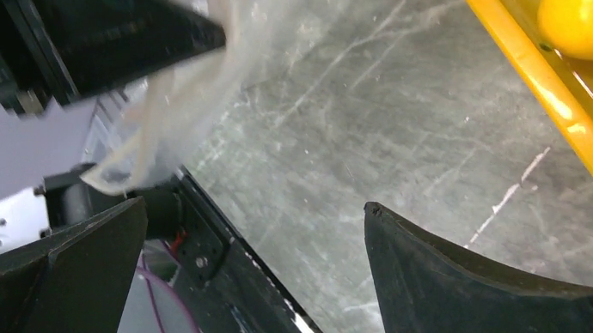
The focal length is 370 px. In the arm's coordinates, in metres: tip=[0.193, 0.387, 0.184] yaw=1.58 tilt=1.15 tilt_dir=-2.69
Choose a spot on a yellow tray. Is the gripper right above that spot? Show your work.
Yellow tray: at (504, 8)
Going straight down, the gripper lands at: (421, 205)
Gap right in the picture ≈ 0.071 m
Gap up in the picture ≈ 0.100 m
Picture right, in the arm's axes = (cos(yaw), sin(yaw)) = (cos(1.58), sin(1.58)) = (-0.009, 1.000)
Picture up, in the arm's axes = (-sin(yaw), cos(yaw)) = (-1.000, -0.009)
Move = gap right × picture right + gap up × picture up = 0.071 × (-0.009, 1.000) + 0.100 × (-1.000, -0.009) = (-0.101, 0.070) m
New position = tip + move = (0.193, 0.387) + (-0.101, 0.070) = (0.092, 0.457) m
Length of the move = √((-0.101)² + 0.070²) = 0.123 m
Lined up (within 0.02 m)? 0.123 ≥ 0.02, so no
